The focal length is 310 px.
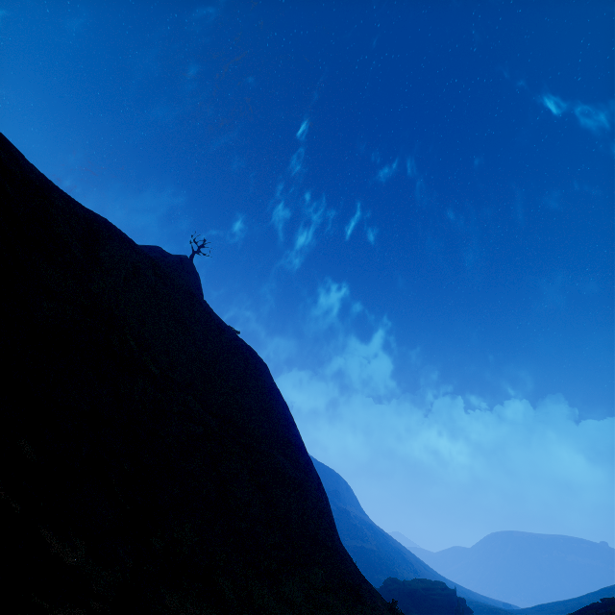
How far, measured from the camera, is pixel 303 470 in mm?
15828

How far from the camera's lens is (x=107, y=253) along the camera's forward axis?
34.5 ft

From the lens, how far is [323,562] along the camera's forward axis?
11438 millimetres

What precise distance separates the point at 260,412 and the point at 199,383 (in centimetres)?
392

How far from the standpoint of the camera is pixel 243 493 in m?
10.8

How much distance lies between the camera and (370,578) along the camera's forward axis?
77.4 m

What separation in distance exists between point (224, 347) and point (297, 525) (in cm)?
1039

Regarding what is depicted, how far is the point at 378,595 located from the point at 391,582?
60.4 m

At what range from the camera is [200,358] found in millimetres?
16688

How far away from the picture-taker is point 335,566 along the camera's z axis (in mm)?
11789

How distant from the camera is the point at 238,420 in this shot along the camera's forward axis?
15875 millimetres

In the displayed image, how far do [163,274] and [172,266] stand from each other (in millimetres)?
10630

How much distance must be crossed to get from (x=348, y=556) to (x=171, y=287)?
1541 centimetres

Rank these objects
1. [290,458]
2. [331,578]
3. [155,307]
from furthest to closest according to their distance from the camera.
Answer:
1. [290,458]
2. [155,307]
3. [331,578]

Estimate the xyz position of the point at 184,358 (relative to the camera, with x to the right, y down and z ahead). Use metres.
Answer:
(-5.97, 2.51, 14.99)

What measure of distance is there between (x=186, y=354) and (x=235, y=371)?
3.88m

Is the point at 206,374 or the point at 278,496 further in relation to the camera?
the point at 206,374

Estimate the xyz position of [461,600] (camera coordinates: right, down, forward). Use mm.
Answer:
(26630, 50522, 53094)

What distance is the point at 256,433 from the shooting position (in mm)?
15914

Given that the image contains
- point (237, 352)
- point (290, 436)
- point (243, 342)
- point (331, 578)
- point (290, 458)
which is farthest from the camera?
point (243, 342)

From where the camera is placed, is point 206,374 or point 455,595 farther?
point 455,595

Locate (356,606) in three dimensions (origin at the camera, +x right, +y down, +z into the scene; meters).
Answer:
(1.51, 9.15, 9.40)

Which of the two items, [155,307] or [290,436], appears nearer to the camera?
[155,307]
